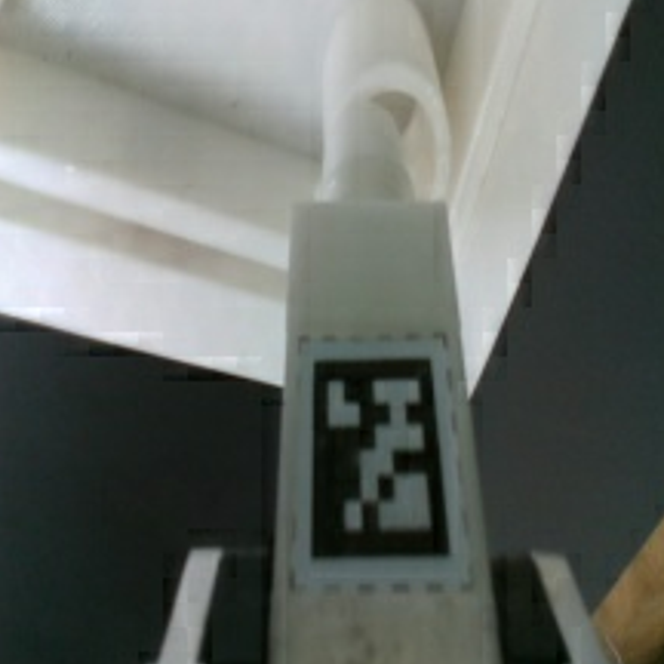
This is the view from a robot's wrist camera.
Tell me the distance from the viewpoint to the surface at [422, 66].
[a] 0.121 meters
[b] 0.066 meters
a
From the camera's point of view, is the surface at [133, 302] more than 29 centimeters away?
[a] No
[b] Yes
a
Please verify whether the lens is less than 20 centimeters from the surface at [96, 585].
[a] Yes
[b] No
b
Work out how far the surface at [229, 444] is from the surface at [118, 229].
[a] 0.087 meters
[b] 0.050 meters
a
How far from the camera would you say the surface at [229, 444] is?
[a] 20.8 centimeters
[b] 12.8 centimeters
a
